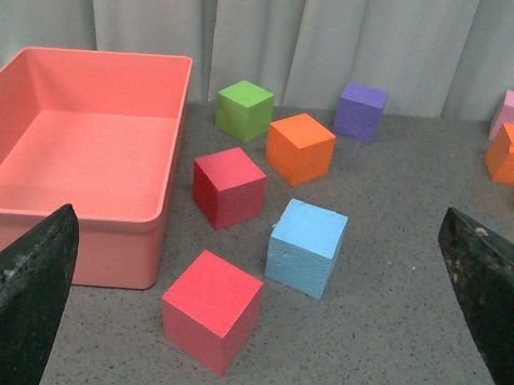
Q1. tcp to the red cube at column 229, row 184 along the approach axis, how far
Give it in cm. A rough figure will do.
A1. 29

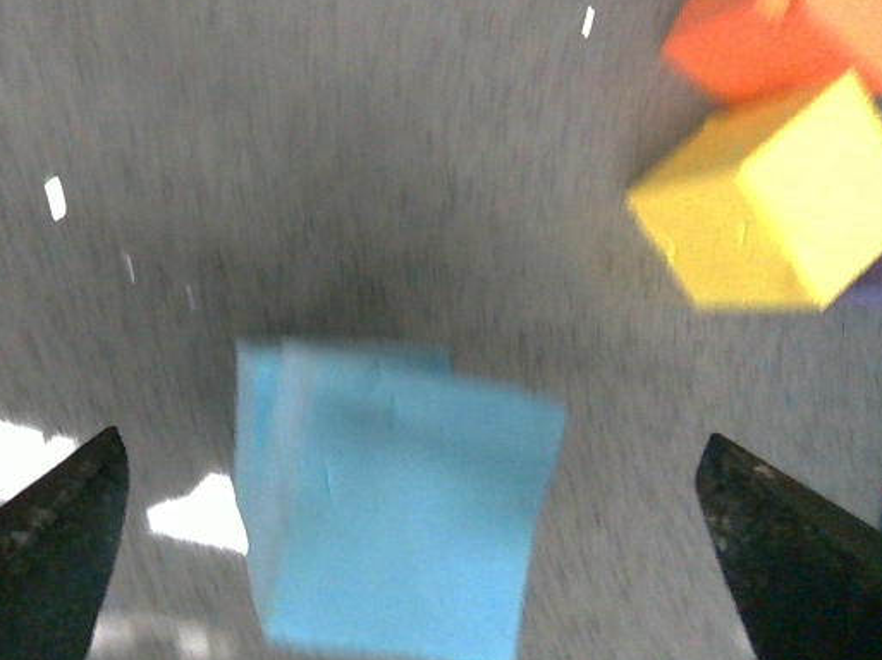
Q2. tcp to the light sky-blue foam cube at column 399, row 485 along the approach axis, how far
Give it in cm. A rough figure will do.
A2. 2

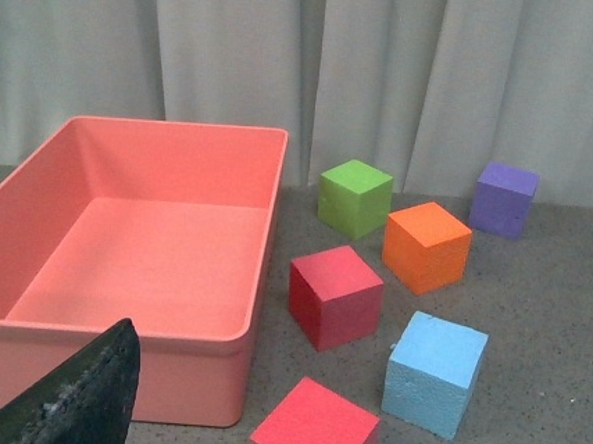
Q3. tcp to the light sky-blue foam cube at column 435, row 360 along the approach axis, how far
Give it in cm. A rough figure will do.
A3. 22

